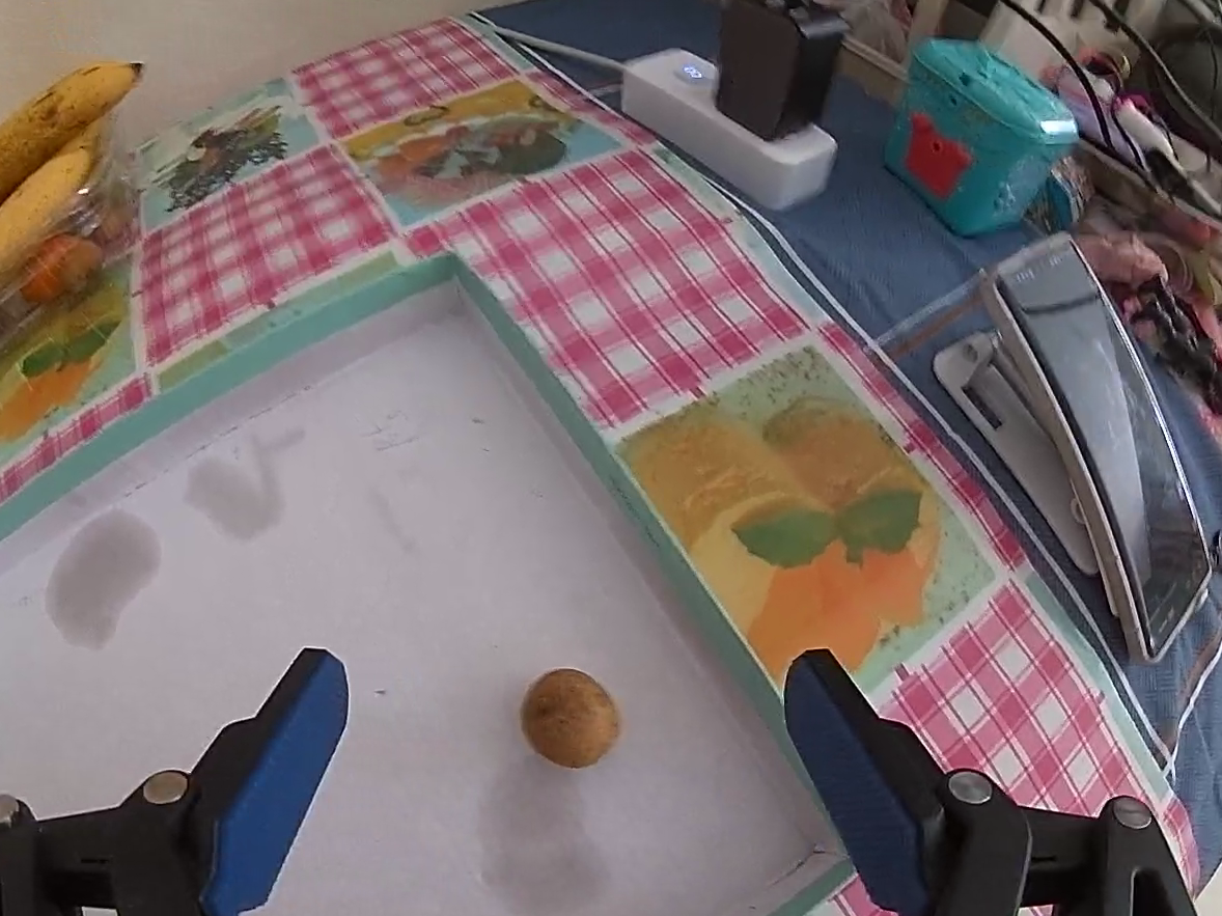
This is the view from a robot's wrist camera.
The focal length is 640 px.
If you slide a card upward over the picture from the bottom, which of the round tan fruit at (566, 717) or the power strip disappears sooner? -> the round tan fruit
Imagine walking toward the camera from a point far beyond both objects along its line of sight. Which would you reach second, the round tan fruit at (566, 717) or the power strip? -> the round tan fruit
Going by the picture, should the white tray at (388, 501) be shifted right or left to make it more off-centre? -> left
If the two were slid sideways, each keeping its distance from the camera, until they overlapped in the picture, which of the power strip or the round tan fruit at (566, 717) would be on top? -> the round tan fruit
